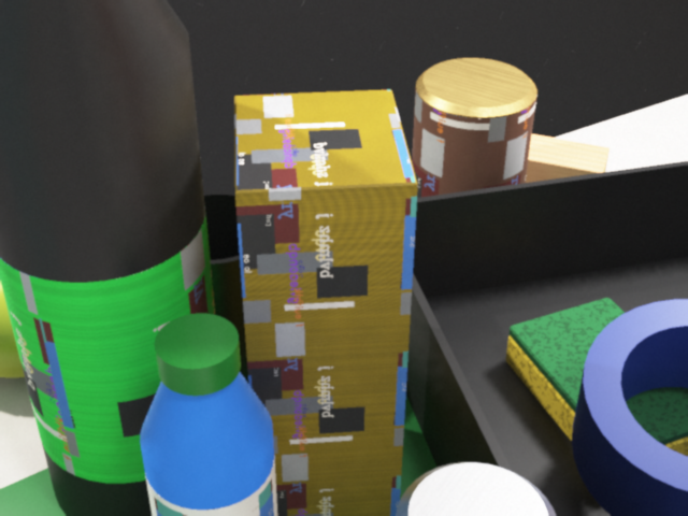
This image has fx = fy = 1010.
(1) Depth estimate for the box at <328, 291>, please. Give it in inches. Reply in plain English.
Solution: From where the picture was taken, the box at <328, 291> is about 15.4 in away.
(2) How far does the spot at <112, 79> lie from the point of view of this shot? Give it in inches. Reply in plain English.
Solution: The spot at <112, 79> sits 13.6 in from the camera.
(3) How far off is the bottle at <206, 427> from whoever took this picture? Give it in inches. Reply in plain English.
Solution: The camera is separated from the bottle at <206, 427> by 14.4 in.
